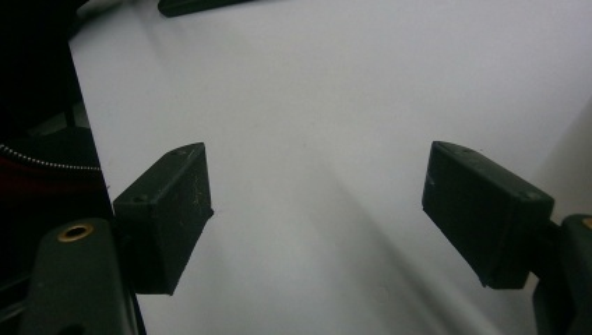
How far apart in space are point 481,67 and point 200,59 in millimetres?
206

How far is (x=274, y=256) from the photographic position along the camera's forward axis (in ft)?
0.488

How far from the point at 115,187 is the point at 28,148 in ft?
0.452

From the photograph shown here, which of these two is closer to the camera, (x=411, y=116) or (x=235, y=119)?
(x=411, y=116)

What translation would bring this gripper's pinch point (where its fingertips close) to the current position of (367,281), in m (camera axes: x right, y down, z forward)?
(0.023, 0.043, 0.020)

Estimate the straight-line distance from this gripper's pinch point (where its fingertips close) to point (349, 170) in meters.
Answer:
0.056

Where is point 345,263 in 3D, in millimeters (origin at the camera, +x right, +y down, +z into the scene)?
(23, 44, 139)

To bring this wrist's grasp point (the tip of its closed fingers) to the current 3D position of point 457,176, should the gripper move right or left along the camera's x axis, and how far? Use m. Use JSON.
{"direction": "right", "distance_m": 0.038}

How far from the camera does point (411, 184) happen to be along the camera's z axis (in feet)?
0.499

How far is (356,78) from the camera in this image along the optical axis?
201 mm

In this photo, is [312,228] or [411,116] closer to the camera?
[312,228]

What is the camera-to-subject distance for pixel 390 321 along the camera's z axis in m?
0.122

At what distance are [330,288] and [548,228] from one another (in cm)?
8.8

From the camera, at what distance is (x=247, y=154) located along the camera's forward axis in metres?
0.187

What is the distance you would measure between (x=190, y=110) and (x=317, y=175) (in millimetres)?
113

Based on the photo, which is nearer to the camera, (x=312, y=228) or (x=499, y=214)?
(x=499, y=214)

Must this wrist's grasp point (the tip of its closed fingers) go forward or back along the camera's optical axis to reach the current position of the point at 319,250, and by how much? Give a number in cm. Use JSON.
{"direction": "forward", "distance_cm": 3.3}

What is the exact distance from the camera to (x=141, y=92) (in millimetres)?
246

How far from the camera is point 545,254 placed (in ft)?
0.220

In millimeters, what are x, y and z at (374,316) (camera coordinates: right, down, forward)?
(33, 62, 125)

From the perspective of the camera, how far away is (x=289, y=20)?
0.255m

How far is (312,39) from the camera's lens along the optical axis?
23.4 cm

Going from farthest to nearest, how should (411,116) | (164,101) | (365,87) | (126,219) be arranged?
(164,101) → (365,87) → (411,116) → (126,219)

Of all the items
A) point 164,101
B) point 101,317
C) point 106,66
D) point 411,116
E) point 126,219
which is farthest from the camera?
point 106,66

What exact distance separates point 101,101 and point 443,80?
0.262m

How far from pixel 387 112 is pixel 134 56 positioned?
0.237 metres

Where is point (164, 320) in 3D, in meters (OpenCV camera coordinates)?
(-0.063, 0.073, 0.144)
